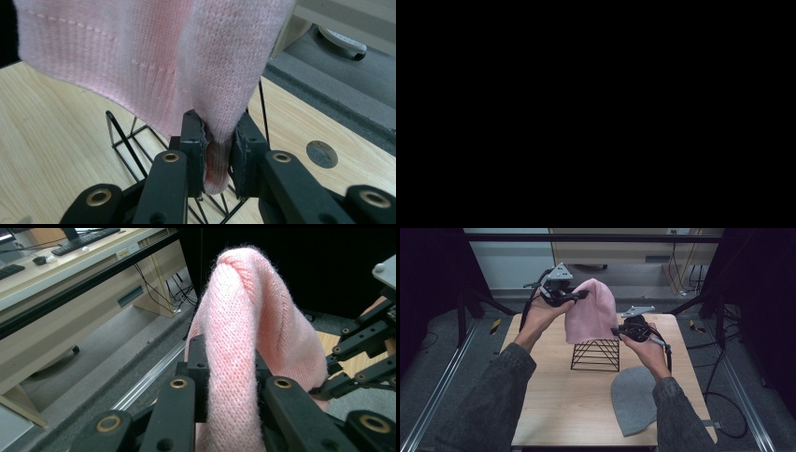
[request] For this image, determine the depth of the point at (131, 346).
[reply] 157.3cm.
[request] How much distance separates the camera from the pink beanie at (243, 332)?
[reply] 8.2cm.
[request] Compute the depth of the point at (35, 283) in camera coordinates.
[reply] 94.8cm.
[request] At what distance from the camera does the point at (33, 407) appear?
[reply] 126.5cm.
